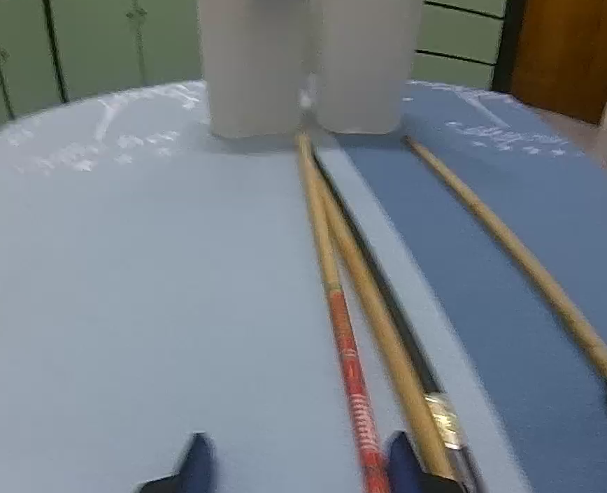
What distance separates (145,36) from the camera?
1732mm

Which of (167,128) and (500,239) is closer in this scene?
(500,239)

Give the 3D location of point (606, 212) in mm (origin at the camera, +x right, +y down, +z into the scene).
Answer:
(219, -37, 257)

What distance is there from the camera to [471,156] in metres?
0.295

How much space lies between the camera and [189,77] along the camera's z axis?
1.872 meters

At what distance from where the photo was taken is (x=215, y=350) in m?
0.149

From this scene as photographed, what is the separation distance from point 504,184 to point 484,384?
0.172 m

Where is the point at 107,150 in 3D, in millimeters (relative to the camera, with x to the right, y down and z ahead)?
(-141, -76, 287)

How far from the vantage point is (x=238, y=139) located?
0.971 ft

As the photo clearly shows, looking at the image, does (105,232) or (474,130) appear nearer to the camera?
(105,232)

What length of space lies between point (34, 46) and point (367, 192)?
208.7 centimetres

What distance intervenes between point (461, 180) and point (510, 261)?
3.19 inches

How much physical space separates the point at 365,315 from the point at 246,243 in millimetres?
67

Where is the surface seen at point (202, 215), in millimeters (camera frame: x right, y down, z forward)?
(-52, -17, 218)

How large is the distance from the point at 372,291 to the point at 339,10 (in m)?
0.193

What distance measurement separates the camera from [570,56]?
204.9cm

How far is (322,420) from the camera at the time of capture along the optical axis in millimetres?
128

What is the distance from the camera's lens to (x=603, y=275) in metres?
0.198

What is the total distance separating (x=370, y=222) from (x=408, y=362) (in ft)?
0.296

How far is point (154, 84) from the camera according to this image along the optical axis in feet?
6.217

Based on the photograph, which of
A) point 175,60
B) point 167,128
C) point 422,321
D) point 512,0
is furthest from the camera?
point 175,60

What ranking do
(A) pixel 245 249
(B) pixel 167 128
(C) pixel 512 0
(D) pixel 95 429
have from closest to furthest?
(D) pixel 95 429, (A) pixel 245 249, (B) pixel 167 128, (C) pixel 512 0

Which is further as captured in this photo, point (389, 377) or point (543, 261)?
point (543, 261)
